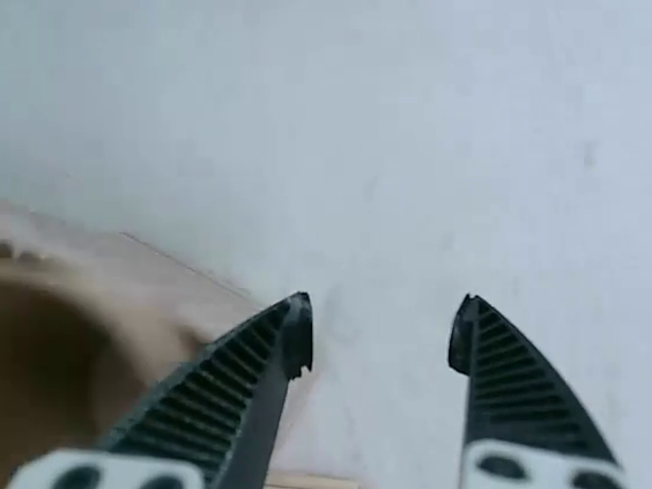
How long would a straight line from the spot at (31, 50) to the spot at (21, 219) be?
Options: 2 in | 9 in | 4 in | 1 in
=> 4 in
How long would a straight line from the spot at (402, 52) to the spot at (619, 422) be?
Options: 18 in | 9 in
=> 9 in
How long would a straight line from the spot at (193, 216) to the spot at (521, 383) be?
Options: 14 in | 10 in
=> 10 in
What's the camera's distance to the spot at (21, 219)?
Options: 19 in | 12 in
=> 12 in
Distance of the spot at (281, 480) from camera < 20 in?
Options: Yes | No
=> Yes
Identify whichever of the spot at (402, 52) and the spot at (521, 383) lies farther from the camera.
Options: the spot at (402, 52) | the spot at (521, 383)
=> the spot at (402, 52)
